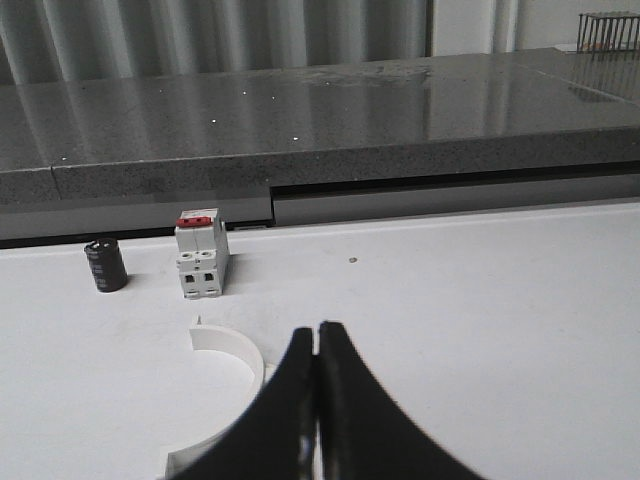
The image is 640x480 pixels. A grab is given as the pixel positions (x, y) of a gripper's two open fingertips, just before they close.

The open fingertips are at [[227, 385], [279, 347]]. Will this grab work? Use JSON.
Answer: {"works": true}

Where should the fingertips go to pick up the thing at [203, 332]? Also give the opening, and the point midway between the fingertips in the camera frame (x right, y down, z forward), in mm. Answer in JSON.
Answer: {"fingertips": [[213, 362], [257, 338]], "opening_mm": 41, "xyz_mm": [-64, 97, 393]}

